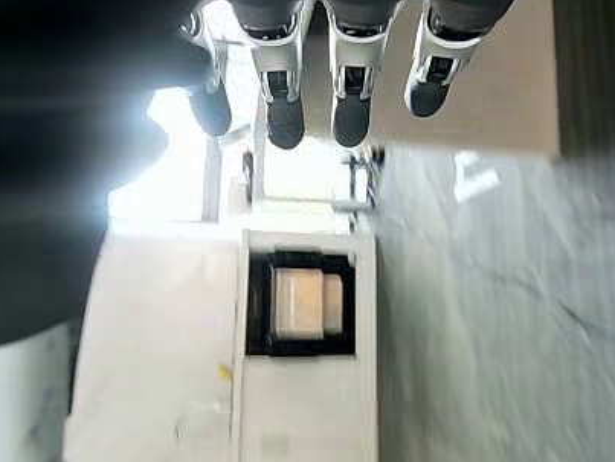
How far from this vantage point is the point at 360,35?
158 millimetres

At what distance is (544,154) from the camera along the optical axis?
105.7cm

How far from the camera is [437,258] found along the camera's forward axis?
1.67 metres

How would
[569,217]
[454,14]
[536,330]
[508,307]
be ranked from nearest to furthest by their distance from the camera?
[454,14] < [569,217] < [536,330] < [508,307]

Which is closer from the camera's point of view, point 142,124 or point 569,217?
point 142,124

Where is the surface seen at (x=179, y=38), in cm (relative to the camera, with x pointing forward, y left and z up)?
(6.9, 1.9, 2.8)

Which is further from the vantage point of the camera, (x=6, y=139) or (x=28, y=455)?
(x=28, y=455)

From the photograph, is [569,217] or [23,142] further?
[569,217]

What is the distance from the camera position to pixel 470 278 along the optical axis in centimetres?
143.7

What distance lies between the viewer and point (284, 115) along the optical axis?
0.20 metres

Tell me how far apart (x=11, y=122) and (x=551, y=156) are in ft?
3.88

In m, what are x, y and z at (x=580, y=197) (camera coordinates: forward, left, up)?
(0.992, -0.566, 0.070)

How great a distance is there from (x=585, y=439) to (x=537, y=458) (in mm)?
182

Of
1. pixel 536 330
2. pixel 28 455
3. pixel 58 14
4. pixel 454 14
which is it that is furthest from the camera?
pixel 536 330

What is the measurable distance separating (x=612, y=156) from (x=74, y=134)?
1.05 meters

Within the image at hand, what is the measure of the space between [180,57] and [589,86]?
3.649 feet

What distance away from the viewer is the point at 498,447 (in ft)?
4.19

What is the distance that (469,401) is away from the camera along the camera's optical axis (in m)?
1.44

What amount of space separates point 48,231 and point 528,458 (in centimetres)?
132.9

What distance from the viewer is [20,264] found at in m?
0.07

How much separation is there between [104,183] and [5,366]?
0.04m

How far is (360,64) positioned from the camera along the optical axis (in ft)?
0.56

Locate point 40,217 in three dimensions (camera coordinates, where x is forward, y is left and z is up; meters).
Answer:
(0.066, 0.036, 0.002)
